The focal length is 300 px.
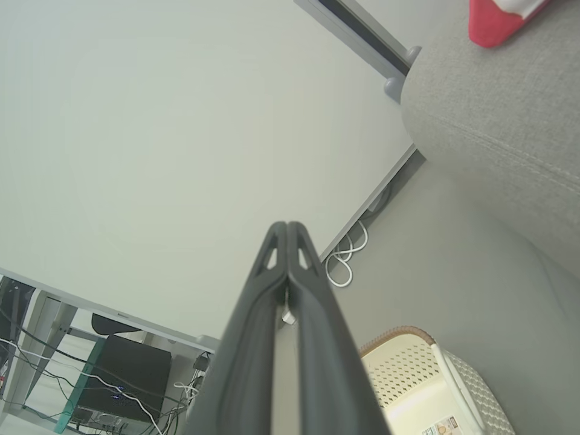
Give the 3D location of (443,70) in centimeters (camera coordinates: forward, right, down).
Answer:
(31.8, 16.9, -16.1)

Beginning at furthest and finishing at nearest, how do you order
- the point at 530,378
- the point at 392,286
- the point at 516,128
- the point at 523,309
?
the point at 392,286, the point at 523,309, the point at 530,378, the point at 516,128

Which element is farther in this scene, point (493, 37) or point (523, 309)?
point (523, 309)

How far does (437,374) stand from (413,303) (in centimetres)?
16.1

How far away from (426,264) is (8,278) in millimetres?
1140

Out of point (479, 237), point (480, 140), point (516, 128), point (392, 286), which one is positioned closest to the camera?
point (516, 128)

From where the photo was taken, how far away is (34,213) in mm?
726

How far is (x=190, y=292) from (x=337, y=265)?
466mm

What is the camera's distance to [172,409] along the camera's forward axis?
5.392 feet

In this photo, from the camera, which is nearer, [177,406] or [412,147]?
[412,147]

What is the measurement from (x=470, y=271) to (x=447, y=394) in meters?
0.22

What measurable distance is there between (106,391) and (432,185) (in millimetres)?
1955

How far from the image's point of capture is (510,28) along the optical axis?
0.743 ft

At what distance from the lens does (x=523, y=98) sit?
0.703ft

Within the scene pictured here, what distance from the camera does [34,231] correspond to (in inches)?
29.51

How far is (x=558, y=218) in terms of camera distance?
0.20 meters

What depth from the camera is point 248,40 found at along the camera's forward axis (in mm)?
608

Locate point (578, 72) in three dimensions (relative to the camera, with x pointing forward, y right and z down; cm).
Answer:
(17.9, 18.6, -9.3)

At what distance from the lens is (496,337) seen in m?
0.48

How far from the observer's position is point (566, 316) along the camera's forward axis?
40.9cm

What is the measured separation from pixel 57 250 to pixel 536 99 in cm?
100.7

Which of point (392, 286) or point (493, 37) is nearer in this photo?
point (493, 37)

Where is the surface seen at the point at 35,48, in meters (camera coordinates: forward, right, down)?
(0.562, -0.508, -0.339)
